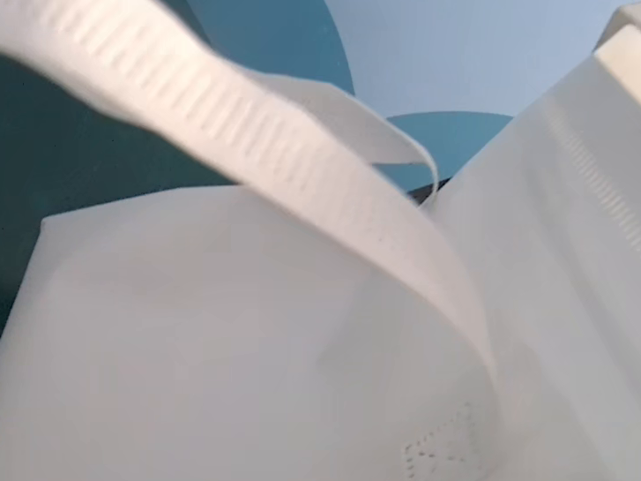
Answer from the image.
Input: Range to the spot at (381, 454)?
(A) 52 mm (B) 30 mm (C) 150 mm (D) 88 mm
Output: (C) 150 mm
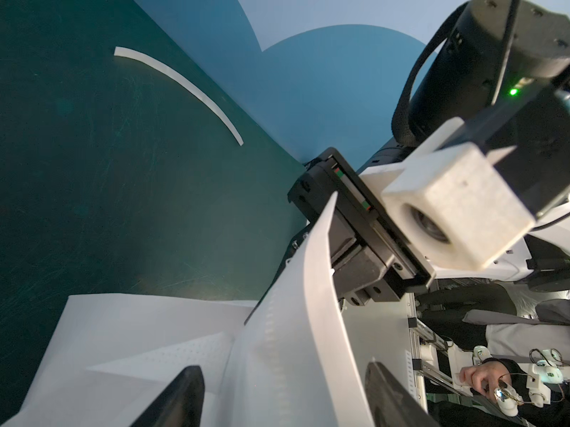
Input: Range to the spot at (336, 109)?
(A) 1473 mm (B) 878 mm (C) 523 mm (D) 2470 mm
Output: (C) 523 mm
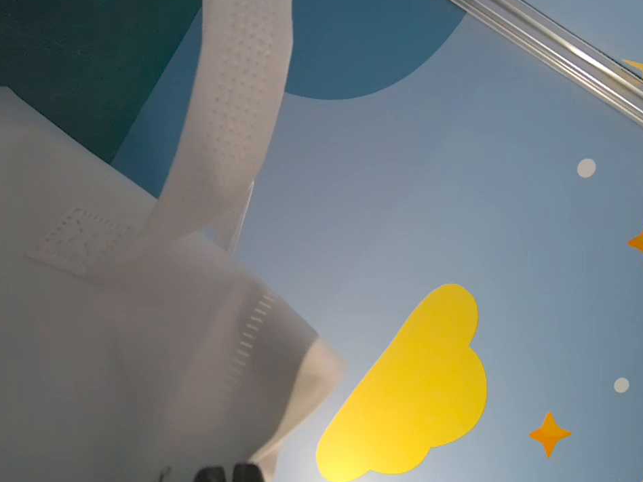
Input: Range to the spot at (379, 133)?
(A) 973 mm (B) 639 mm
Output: (B) 639 mm
